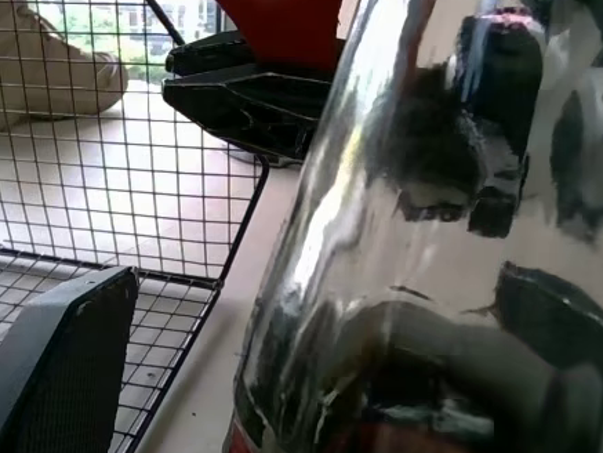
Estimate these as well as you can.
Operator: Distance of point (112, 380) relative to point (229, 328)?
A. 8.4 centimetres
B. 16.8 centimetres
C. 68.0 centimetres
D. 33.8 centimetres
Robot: B.
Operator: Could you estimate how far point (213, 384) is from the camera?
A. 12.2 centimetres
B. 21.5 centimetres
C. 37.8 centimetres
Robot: B.
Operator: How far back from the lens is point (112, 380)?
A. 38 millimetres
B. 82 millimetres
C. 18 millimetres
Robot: B.
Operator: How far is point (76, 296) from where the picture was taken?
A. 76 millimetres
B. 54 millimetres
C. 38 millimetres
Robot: A.
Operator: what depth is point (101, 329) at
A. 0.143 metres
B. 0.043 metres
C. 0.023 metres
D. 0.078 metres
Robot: D.
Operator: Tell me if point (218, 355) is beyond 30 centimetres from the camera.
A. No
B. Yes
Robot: A.
